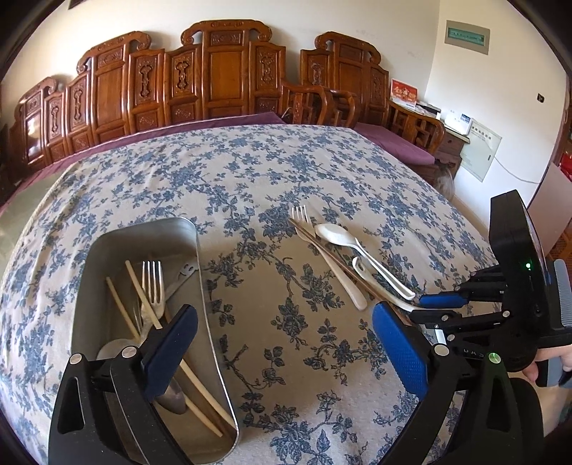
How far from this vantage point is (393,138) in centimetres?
106.2

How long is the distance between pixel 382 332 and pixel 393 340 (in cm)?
1.2

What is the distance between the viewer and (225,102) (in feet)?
3.37

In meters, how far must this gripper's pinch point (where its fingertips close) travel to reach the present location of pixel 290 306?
0.08

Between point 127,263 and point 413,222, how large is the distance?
41.5 cm

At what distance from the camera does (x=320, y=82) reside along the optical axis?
3.644ft

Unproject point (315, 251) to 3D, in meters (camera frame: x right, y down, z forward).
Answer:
(0.036, 0.010, 0.261)

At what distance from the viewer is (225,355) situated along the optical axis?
165mm

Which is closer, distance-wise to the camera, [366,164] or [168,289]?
[168,289]

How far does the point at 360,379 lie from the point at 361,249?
148 millimetres

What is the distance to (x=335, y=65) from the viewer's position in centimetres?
105.8

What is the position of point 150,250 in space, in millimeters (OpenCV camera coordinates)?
(-150, 8, 211)

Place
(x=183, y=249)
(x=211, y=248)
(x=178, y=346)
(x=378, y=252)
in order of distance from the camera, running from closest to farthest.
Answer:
(x=178, y=346) < (x=183, y=249) < (x=211, y=248) < (x=378, y=252)

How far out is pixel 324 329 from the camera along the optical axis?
19.2 cm

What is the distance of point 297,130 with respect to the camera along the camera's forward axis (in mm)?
600

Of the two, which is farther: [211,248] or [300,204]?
[300,204]

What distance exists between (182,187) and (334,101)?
2.760ft

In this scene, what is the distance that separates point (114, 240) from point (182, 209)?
12.4 centimetres

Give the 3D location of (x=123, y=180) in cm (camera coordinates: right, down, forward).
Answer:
(-32.9, -12.8, 34.3)

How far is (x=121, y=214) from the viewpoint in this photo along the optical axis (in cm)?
27.2

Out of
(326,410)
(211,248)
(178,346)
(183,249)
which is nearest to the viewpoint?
(178,346)

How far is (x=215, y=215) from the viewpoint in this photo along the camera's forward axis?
0.29 m

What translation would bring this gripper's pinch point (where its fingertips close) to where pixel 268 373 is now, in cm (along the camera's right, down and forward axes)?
(-1.4, 7.3, 2.9)

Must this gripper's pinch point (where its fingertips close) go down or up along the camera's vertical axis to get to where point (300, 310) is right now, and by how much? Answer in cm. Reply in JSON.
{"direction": "down", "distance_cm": 2.9}

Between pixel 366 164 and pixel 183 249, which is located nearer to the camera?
pixel 183 249

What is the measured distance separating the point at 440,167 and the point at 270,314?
178.3 centimetres

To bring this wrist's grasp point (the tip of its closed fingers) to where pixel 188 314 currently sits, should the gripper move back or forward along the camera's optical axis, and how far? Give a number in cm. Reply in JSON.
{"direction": "back", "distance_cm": 3.5}
